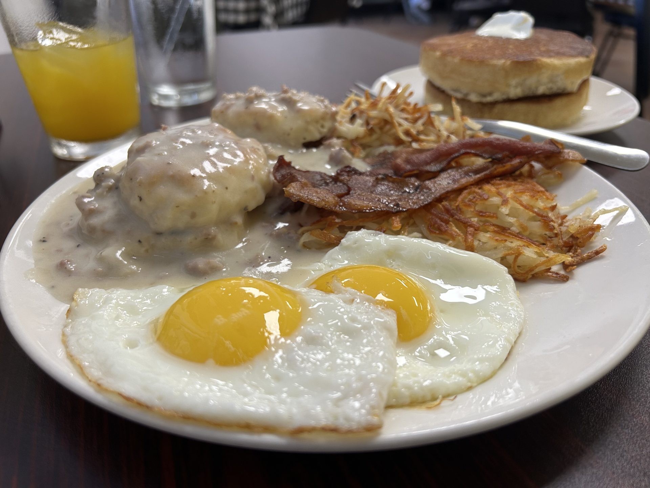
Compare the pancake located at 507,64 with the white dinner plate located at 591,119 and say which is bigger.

The white dinner plate

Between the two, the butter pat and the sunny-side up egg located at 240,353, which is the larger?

The sunny-side up egg

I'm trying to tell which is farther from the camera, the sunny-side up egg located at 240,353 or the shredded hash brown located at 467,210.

The shredded hash brown

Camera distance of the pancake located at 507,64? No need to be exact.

438 mm

